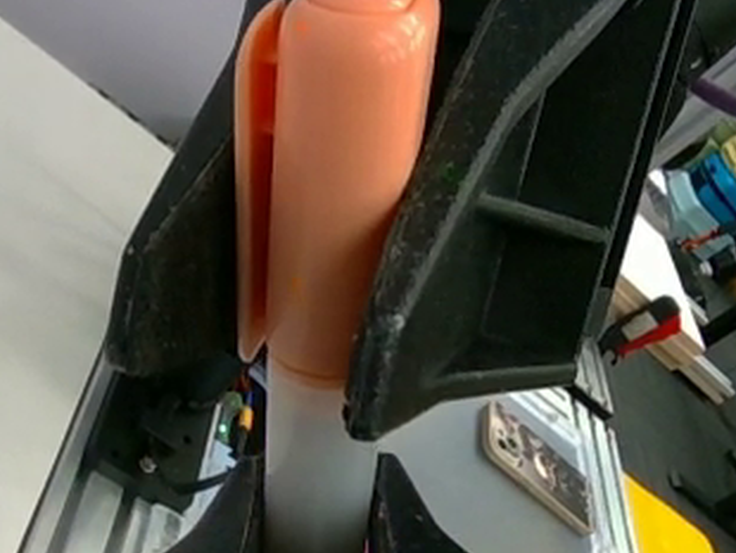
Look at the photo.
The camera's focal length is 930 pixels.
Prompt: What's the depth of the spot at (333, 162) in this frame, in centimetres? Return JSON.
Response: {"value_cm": 9.5}

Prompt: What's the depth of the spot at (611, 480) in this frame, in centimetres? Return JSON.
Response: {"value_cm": 97.9}

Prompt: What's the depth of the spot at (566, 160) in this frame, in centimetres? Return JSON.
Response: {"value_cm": 15.2}

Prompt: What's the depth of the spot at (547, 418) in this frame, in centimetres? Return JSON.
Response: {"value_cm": 95.6}

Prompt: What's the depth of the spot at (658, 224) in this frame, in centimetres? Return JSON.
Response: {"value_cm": 145.5}

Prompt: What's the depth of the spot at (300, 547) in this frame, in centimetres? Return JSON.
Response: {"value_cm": 12.1}

